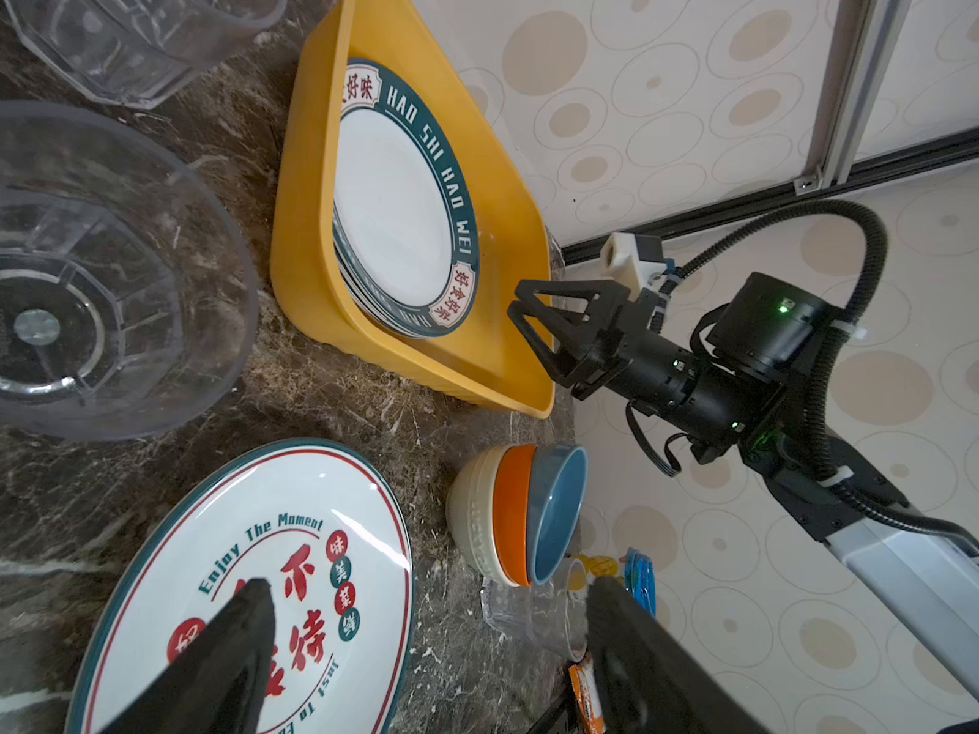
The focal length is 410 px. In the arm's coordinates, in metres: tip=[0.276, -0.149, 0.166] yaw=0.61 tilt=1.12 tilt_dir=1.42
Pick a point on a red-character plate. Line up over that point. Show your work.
Red-character plate: at (294, 518)
Going straight down, the gripper lands at: (153, 550)
Offset right in the image: about 0.082 m
Offset up in the image: about 0.004 m
Image right, in the arm's axes = (cos(yaw), sin(yaw)) = (cos(0.61), sin(0.61)) = (0.820, 0.573)
Image up, in the arm's axes = (-sin(yaw), cos(yaw)) = (-0.573, 0.820)
Move = offset right * image right + offset up * image up = 0.082 * (0.820, 0.573) + 0.004 * (-0.573, 0.820) = (0.065, 0.050) m
Target = tip + move = (0.276, -0.149) + (0.065, 0.050) = (0.341, -0.099) m
Distance to move = sqrt(0.065^2 + 0.050^2) = 0.082 m
Already lined up (within 0.02 m)? 0.082 >= 0.02, so no
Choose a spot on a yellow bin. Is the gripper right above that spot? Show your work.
Yellow bin: at (481, 363)
Going straight down, the gripper lands at: (153, 550)
Offset right in the image: about 0.330 m
Offset up in the image: about 0.144 m
Image right, in the arm's axes = (cos(yaw), sin(yaw)) = (cos(0.61), sin(0.61)) = (0.820, 0.573)
Image up, in the arm's axes = (-sin(yaw), cos(yaw)) = (-0.573, 0.820)
Move = offset right * image right + offset up * image up = 0.330 * (0.820, 0.573) + 0.144 * (-0.573, 0.820) = (0.188, 0.307) m
Target = tip + move = (0.276, -0.149) + (0.188, 0.307) = (0.464, 0.158) m
Distance to move = sqrt(0.188^2 + 0.307^2) = 0.360 m
Lined up (within 0.02 m)? 0.360 >= 0.02, so no
